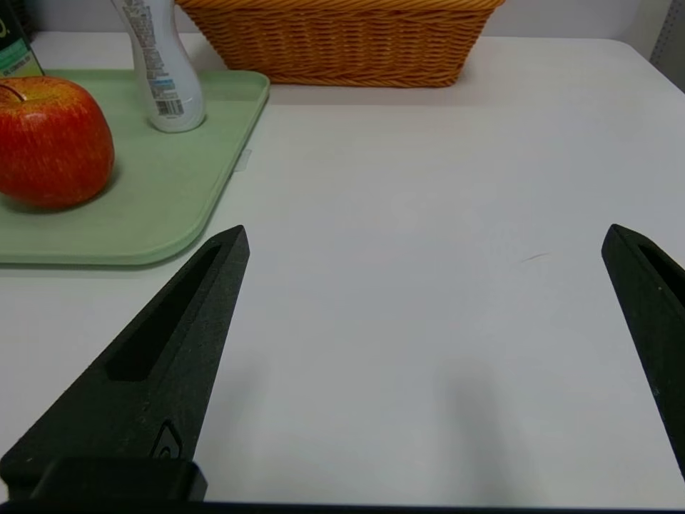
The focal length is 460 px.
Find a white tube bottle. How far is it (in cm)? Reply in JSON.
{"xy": [166, 76], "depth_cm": 34.4}
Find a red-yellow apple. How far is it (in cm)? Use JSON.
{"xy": [26, 120], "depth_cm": 25.3}
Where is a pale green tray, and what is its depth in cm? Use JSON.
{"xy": [143, 220], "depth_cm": 29.3}
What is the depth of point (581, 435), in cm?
18.8
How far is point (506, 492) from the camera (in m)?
0.171
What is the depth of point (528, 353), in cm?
21.9
